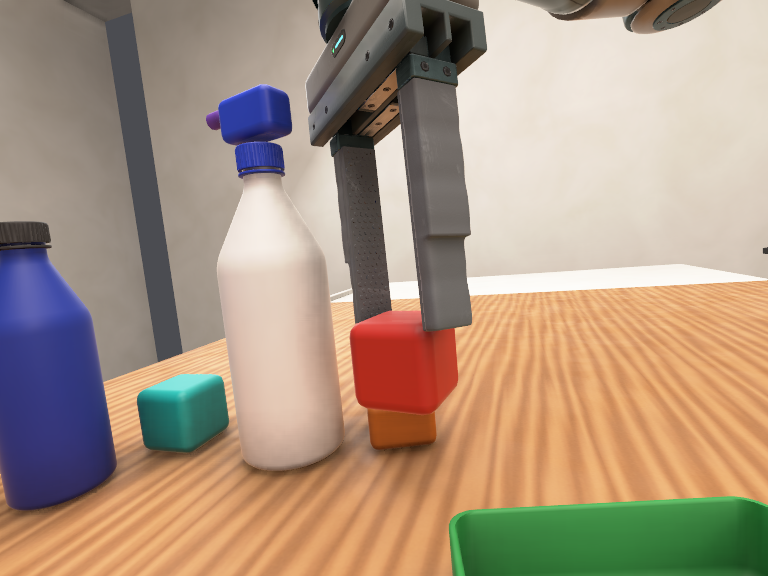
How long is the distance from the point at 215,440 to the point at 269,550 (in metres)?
0.151

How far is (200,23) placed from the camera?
7.460 ft

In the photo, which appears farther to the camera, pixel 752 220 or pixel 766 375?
pixel 752 220

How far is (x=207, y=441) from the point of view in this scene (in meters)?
0.319

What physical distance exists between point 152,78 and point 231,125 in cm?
276.1

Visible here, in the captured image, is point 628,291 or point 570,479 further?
point 628,291

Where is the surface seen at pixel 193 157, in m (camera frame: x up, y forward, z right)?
(0.784, 2.402, -1.145)

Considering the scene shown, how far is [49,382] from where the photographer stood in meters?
0.247

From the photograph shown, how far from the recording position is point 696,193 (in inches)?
66.03

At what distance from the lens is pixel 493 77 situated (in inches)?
72.99

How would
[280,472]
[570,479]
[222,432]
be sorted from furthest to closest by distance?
[222,432] → [280,472] → [570,479]

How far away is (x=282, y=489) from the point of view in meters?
0.248

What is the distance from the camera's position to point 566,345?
0.498m

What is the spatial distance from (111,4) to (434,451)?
345.5cm

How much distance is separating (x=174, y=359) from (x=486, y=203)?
5.358 feet

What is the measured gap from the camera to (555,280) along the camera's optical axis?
1154 millimetres

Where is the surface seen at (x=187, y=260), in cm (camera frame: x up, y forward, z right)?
(17.3, 251.2, -123.5)

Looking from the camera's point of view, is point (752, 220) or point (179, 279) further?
point (179, 279)

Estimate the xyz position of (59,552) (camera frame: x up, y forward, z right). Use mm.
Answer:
(-139, 210, -171)

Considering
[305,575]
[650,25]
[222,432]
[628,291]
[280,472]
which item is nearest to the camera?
[305,575]

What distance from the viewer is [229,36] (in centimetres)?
223.0

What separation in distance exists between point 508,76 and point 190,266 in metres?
2.085

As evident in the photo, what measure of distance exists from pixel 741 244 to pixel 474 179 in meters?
1.132
